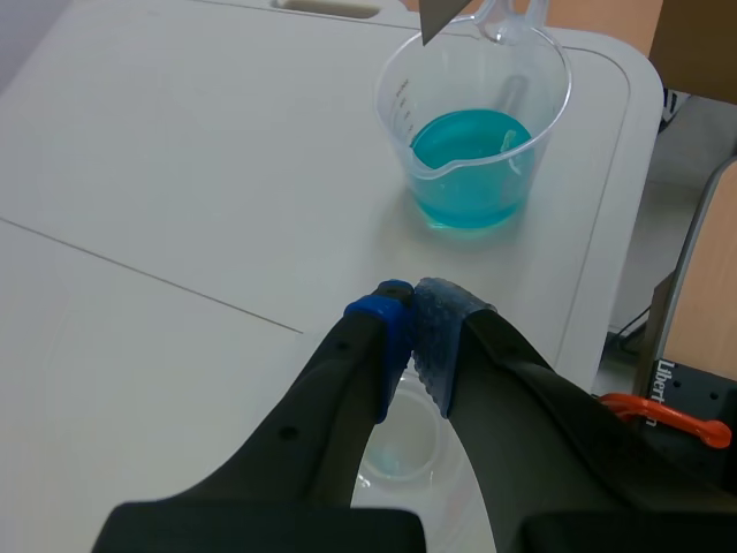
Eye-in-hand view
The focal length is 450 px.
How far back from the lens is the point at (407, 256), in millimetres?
293mm.
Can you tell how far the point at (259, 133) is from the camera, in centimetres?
35.6cm.
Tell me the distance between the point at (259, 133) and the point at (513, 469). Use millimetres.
335mm.
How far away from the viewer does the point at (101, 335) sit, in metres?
0.317m.
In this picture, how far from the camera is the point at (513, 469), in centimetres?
8.1cm.
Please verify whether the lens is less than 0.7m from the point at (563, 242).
Yep.
